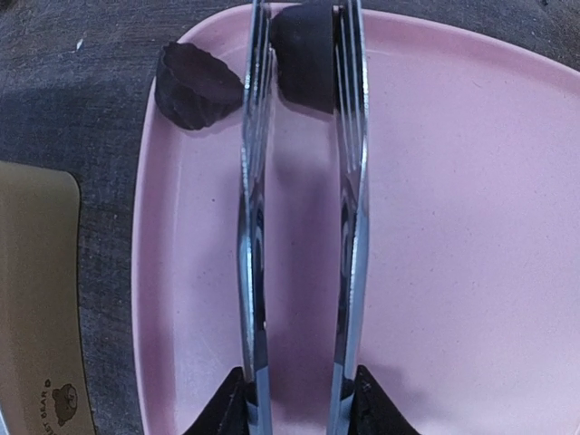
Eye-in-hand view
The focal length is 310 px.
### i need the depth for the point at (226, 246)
The point at (226, 246) sits about 9.7 cm away.

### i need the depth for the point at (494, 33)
The point at (494, 33) sits about 9.5 cm away.

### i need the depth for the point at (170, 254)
The point at (170, 254) sits about 9.6 cm away.

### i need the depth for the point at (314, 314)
The point at (314, 314) sits about 9.6 cm away.

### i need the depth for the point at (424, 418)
The point at (424, 418) sits about 9.4 cm away.

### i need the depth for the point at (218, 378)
The point at (218, 378) sits about 9.7 cm away.

